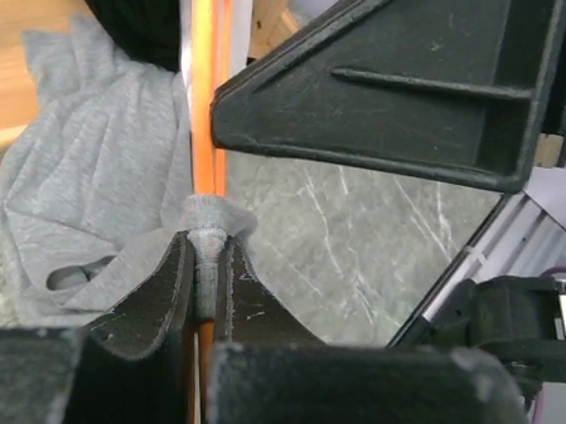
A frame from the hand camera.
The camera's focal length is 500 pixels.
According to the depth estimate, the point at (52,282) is 41 centimeters from the camera.
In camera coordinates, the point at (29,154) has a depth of 39 centimeters.
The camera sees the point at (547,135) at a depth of 14 centimeters.
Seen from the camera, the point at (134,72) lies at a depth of 45 centimeters.
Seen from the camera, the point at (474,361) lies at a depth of 4 centimeters.
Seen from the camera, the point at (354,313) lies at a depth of 51 centimeters.
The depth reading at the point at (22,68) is 48 centimeters.
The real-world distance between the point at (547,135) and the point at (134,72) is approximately 39 centimeters.
